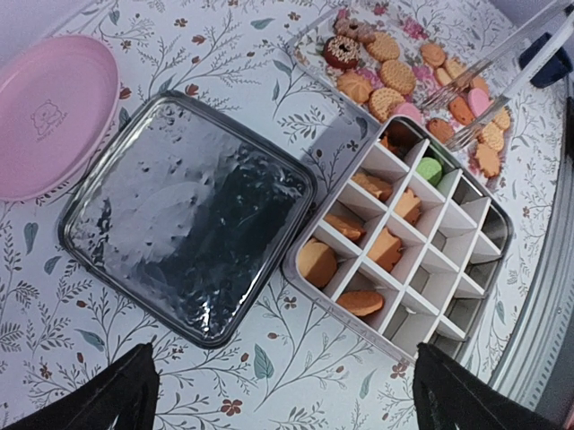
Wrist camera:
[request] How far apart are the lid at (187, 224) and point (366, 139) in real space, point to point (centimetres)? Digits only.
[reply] 19.9
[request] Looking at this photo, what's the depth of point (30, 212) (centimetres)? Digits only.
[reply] 23.0
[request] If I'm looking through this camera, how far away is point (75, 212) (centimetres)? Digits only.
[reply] 23.7
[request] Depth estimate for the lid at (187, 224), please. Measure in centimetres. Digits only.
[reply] 25.6
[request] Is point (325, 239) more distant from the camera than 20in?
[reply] no
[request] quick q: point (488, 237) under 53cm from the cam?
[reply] yes
